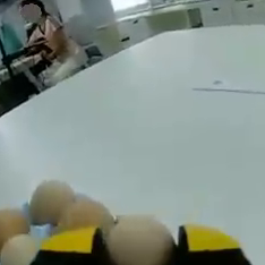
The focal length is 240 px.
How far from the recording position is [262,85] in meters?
0.326

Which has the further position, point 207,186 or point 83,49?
point 83,49

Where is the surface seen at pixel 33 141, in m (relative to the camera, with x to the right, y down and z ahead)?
(-0.169, 0.016, 0.382)

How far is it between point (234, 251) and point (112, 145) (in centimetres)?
23.6

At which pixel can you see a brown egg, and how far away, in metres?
(139, 255), 0.089 metres

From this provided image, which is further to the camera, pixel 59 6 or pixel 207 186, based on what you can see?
pixel 59 6

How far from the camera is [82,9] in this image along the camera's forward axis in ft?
11.833

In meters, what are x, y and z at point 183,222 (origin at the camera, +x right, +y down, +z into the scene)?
(0.039, 0.071, 0.173)

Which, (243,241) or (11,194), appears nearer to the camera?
(243,241)

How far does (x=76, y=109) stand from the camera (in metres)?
0.451

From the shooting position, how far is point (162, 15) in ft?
9.712

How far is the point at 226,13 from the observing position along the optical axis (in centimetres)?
211.7

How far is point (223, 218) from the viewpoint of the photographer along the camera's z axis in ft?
0.536

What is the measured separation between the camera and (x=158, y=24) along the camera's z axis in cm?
296.8

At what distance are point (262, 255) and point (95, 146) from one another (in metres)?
0.235

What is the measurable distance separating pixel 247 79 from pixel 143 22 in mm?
2926

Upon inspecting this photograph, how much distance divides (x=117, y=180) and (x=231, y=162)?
0.376ft

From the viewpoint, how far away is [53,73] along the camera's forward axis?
6.544 feet
